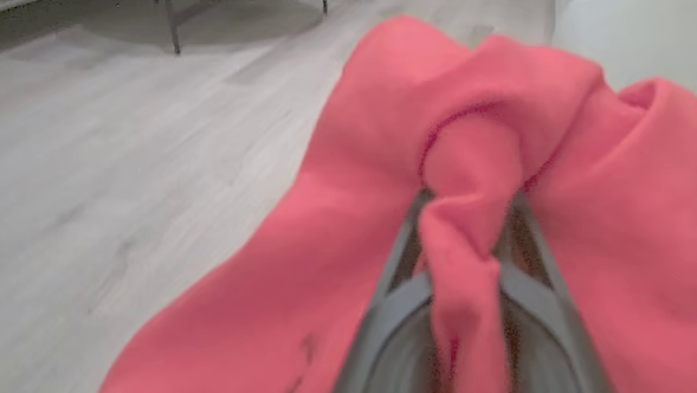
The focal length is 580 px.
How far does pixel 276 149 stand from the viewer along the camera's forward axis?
143.2 cm

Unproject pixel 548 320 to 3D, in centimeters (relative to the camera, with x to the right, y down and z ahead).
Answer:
(2.5, 1.6, 7.2)

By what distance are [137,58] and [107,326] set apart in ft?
3.981

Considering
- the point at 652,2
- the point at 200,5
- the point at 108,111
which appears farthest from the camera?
the point at 200,5

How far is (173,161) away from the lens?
55.43 inches

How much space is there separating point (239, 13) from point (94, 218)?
1415 mm

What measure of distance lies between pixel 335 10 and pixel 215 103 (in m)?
0.997

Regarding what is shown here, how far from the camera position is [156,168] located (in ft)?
4.542

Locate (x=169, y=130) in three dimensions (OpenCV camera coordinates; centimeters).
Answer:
(-43.5, -16.7, 153.1)

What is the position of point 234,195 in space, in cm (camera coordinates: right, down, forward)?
(-22.9, -0.5, 127.6)

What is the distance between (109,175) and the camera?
1.369m

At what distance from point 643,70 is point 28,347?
3.304 ft

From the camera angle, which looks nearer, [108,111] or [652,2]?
[652,2]

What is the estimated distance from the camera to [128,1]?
8.457 feet

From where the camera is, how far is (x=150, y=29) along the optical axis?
2.252 meters

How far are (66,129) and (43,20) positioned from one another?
1.060m

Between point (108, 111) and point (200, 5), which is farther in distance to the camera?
point (200, 5)

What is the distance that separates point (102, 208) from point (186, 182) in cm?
16.1

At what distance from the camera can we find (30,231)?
1219mm

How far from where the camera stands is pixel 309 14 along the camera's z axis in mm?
2382

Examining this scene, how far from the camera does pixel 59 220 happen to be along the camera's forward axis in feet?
4.062

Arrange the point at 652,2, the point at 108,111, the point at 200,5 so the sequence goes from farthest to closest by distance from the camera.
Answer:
1. the point at 200,5
2. the point at 108,111
3. the point at 652,2
